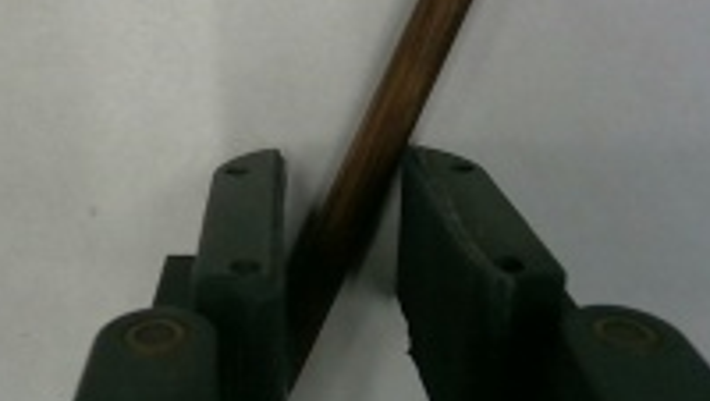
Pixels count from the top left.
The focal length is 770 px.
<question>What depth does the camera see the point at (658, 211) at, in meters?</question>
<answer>0.114</answer>
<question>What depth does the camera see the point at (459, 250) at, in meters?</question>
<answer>0.075</answer>
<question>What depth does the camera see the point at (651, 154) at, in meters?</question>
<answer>0.112</answer>
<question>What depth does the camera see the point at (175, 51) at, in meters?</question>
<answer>0.104</answer>
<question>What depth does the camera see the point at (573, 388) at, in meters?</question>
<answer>0.068</answer>
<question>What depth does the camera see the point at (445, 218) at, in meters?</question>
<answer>0.080</answer>
